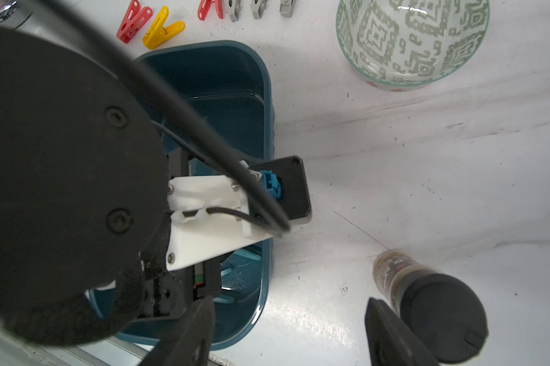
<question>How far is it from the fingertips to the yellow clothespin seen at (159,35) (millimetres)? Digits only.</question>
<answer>355</answer>
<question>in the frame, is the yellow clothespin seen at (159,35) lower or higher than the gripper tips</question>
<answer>higher</answer>
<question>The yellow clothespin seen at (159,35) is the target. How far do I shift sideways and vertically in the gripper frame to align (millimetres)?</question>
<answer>left: 174, up: 103</answer>
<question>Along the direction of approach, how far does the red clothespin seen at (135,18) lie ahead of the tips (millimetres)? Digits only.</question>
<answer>314</answer>
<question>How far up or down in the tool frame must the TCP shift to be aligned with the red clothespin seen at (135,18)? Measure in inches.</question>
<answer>up: 4.8</answer>
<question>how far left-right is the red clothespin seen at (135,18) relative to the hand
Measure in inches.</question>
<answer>left: 8.4</answer>
